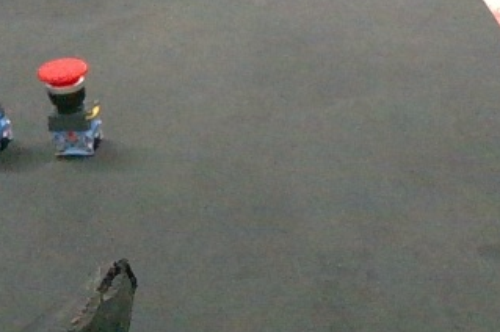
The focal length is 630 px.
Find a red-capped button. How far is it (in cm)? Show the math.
Location: (60, 72)
Endpoints: (38, 72), (85, 72)
Apparent span = 85 - 38 = 47 px
Real span ≈ 3.6 cm
Distance from the camera = focal length × real span / apparent span = 630 × 3.6 / 47 = 48.3 cm
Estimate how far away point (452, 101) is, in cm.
64.7
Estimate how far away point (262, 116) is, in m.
0.61
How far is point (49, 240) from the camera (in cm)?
44.1
